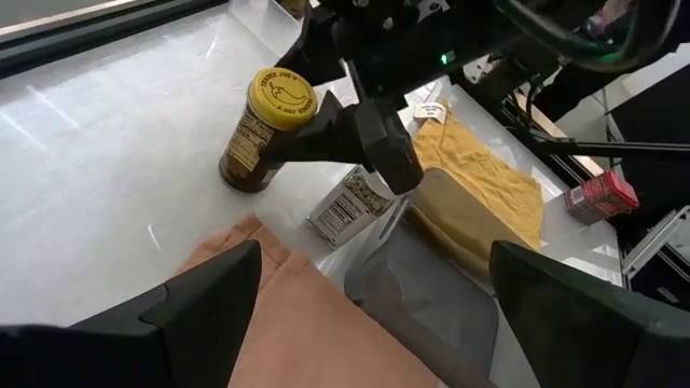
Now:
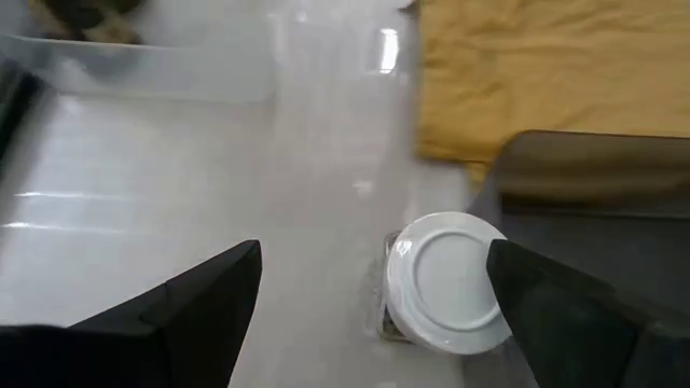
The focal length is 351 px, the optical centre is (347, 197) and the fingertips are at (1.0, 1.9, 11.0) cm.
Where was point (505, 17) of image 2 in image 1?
[459, 157]
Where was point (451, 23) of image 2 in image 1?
[434, 137]
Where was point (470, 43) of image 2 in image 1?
[438, 152]
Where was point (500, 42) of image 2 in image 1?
[451, 164]
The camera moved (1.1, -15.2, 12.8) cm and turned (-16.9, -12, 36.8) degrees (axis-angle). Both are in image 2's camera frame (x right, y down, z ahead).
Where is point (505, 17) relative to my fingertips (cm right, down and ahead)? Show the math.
In image 1: (459, 157)
Lens distortion: small
Without the rotation = (459, 157) rotated by (16.9, 12, -36.8) degrees = (466, -57)
Shift in y = -57 - 17 = -74 px
Pixels from centre = -57 - 197 = -254 px
Depth = (focal length · move down - pixels from centre · move ahead) / shift = (351 · (-15.2) - (-254) · 12.8) / (-74) = (-5335.2 - (-3251.2)) / (-74) = -2084 / (-74) = 28.2 cm
Right of the camera ≈ 12.8 cm
Down from the camera ≈ -14.6 cm
From the fingertips = (right, down, depth) - fingertips = (12.8, -14.6, 28.2) - (1.0, 1.9, 11.0) = (11.8, -16.5, 17.2) cm
Between the fingers? no
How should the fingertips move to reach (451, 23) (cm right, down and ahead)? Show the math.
In image 1: (434, 137)
Lens distortion: small
Without the rotation = (434, 137) rotated by (16.9, 12, -36.8) degrees = (427, -56)
Shift in y = -56 - 23 = -79 px
Pixels from centre = -56 - 197 = -253 px
Depth = (focal length · move down - pixels from centre · move ahead) / shift = (351 · (-15.2) - (-253) · 12.8) / (-79) = (-5335.2 - (-3238.4)) / (-79) = -2096.8 / (-79) = 26.5 cm
Right of the camera ≈ 7.9 cm
Down from the camera ≈ -13.3 cm
From the fingertips = (right, down, depth) - fingertips = (7.9, -13.3, 26.5) - (1.0, 1.9, 11.0) = (6.9, -15.2, 15.5) cm
Between the fingers? no
